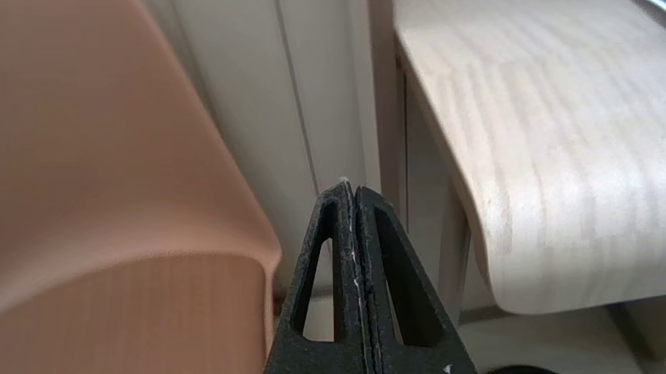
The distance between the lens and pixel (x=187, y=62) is 59.9 centimetres.
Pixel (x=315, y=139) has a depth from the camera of 72.0 centimetres.
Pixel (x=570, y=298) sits 23.1 centimetres from the camera.
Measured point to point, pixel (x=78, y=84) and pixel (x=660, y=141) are 53.8 centimetres apart.
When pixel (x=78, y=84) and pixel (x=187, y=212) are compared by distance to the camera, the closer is pixel (x=78, y=84).
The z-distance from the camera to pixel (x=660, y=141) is 22.3 centimetres.
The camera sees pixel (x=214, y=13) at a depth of 56.0 centimetres.
